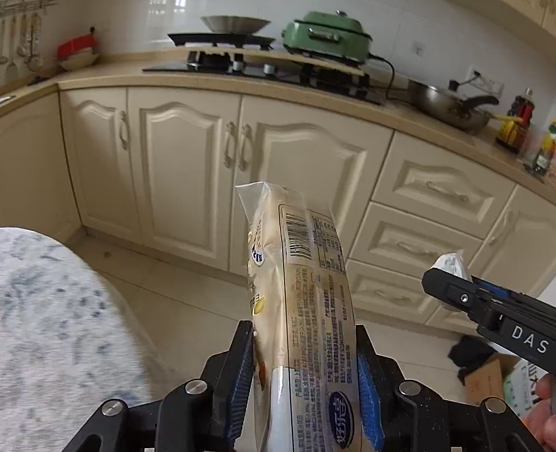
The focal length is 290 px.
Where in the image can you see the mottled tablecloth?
(39, 352)

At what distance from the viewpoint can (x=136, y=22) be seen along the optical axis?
1.10 meters

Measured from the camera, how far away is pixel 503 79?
0.86 meters

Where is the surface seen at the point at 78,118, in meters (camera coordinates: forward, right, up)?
(0.900, -0.775, 0.429)

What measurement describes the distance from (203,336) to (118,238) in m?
0.65

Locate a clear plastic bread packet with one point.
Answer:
(299,257)

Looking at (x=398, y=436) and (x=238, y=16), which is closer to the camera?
(x=398, y=436)

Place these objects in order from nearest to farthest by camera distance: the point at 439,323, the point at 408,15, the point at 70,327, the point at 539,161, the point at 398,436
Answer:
the point at 398,436, the point at 70,327, the point at 539,161, the point at 408,15, the point at 439,323

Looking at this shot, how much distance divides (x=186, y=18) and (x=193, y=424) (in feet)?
4.83

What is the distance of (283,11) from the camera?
0.97 metres

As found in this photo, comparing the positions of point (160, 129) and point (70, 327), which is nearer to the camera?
point (70, 327)

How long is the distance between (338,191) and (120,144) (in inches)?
30.72

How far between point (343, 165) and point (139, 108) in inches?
26.76

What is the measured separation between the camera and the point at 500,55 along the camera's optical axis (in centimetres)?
80.8

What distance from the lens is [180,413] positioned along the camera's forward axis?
6.2 centimetres

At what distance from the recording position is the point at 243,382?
8.4cm

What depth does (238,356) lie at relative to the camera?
0.09 metres

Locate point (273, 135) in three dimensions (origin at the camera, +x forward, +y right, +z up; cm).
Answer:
(82.1, -1.5, 25.9)

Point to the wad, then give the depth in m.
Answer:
[452,263], 0.183 m

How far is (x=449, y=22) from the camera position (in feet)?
2.67
